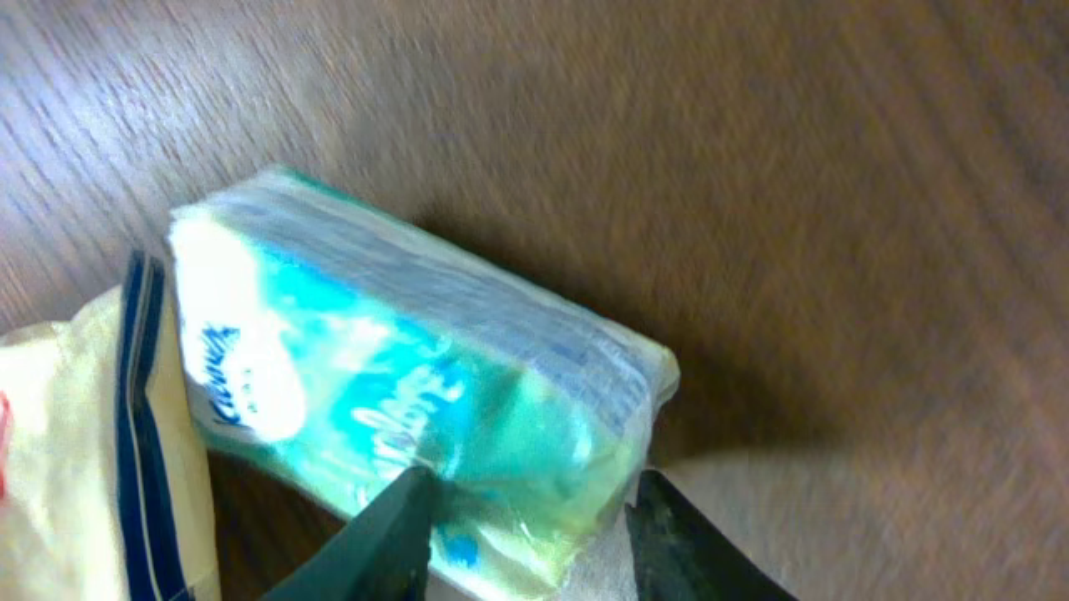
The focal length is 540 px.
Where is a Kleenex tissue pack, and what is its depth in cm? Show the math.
Position in the image: (385, 358)
Endpoints: (178, 283), (622, 496)
Span in the image = √((622 - 178)² + (496 - 283)²) = 492 px
Real span ≈ 8.0 cm
Depth = focal length × real span / span in the image = 540 × 8.0 / 492 = 8.8 cm
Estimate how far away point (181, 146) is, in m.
0.122
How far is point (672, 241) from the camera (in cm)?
10.1
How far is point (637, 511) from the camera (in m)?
0.093
